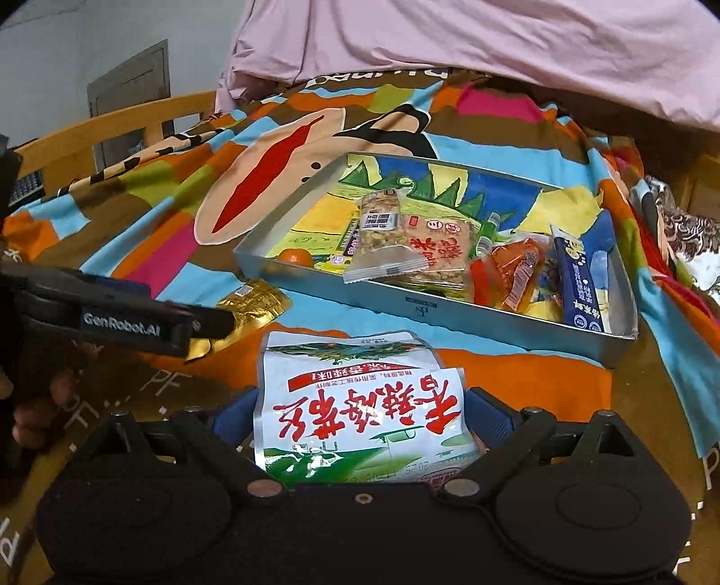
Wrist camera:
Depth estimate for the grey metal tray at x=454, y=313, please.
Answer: approx. 9.3 inches
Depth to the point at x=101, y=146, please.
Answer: approx. 55.5 inches
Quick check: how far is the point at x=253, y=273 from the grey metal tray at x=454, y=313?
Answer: approx. 7.4 inches
